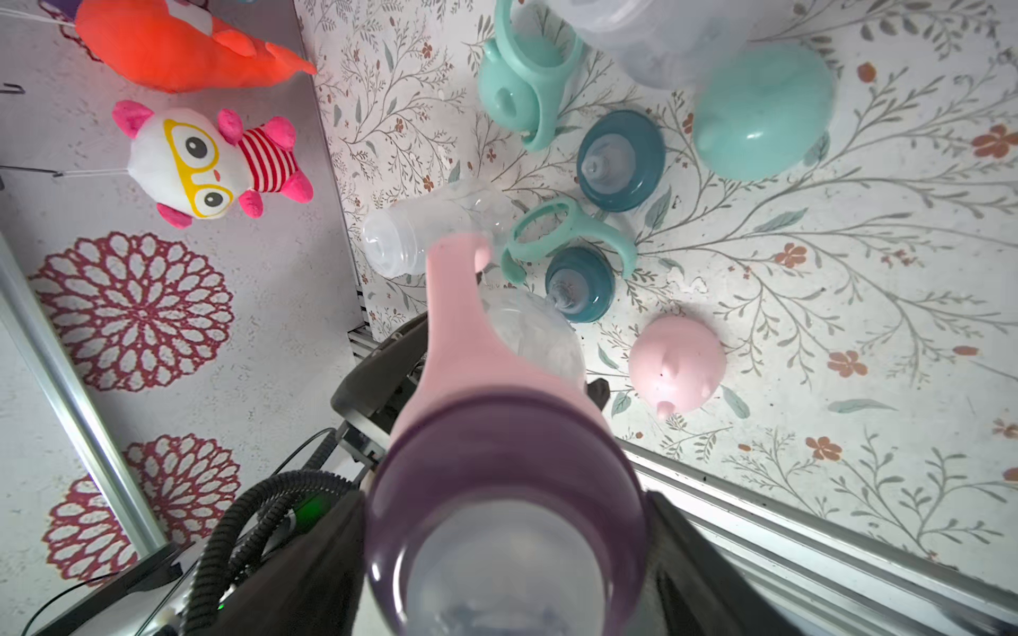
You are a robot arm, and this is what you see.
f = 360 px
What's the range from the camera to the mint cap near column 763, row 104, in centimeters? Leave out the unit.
17.9
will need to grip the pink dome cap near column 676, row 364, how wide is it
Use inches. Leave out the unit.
2.8
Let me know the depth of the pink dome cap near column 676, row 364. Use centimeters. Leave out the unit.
25.4
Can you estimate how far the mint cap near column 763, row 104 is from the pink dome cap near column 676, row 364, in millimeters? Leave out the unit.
152
